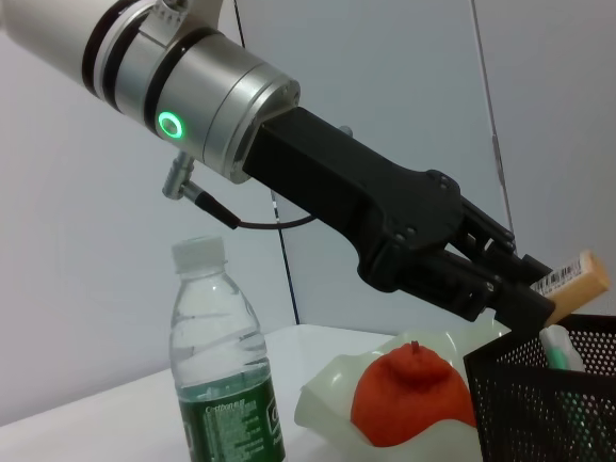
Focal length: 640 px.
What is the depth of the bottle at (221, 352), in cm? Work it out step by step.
Actual span ~ 5.8 cm
Endpoints: (171, 362), (265, 345)
Span in the image = sqrt((265 - 171)**2 + (362 - 345)**2) = 96 px
Distance from the camera = focal length * actual span / span in the image = 640 * 5.8 / 96 = 38.7 cm
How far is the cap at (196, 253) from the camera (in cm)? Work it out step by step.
Actual span ~ 3.0 cm
Endpoints: (174, 258), (223, 249)
Span in the image = sqrt((223 - 174)**2 + (258 - 249)**2) = 50 px
Distance from the camera = focal length * actual span / span in the image = 640 * 3.0 / 50 = 38.4 cm
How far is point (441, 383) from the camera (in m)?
0.43
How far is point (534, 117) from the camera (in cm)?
57.5
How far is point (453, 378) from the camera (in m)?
0.43
